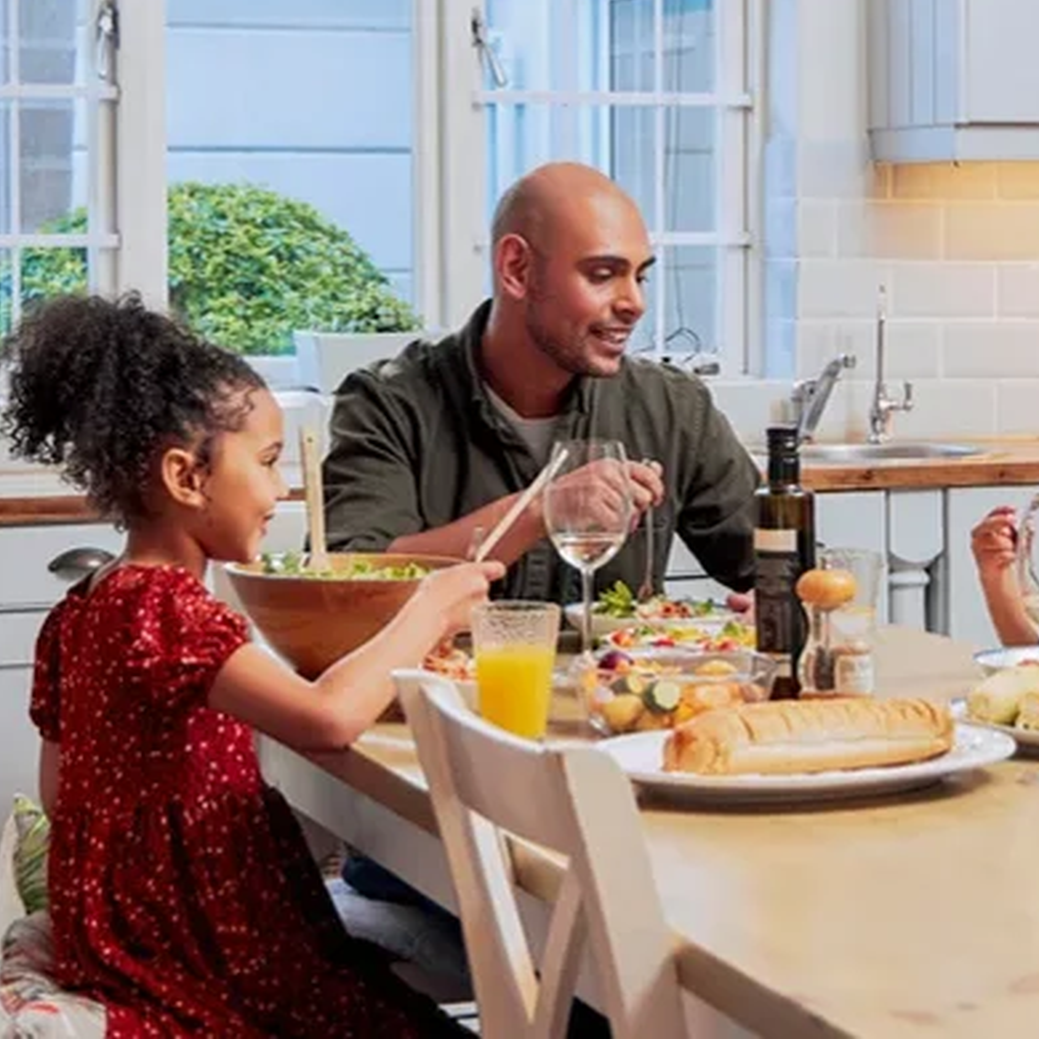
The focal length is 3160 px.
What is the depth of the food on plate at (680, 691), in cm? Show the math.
Edge pixels: (582, 691), (771, 691)
Physical size ≈ 15.2 cm
Apparent size = 771 − 582 = 189 px
Depth = focal length × physical size ÷ apparent size = 3160 × 15.2 ÷ 189 = 254.1 cm
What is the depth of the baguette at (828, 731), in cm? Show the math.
Edge pixels: (665, 743), (955, 730)
Physical size ≈ 21.0 cm
Apparent size = √((955 − 665)² + (743 − 730)²) = 290 px
Depth = focal length × physical size ÷ apparent size = 3160 × 21.0 ÷ 290 = 228.8 cm
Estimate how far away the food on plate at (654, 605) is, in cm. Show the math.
Edge pixels: (591, 603), (727, 598)
Physical size ≈ 13.2 cm
Apparent size = √((727 − 591)² + (603 − 598)²) = 136 px
Depth = focal length × physical size ÷ apparent size = 3160 × 13.2 ÷ 136 = 306.7 cm
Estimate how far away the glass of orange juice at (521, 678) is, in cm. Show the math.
Edge pixels: (526, 601), (516, 736)
Physical size ≈ 10.7 cm
Apparent size = √((526 − 516)² + (736 − 601)²) = 135 px
Depth = focal length × physical size ÷ apparent size = 3160 × 10.7 ÷ 135 = 250.5 cm
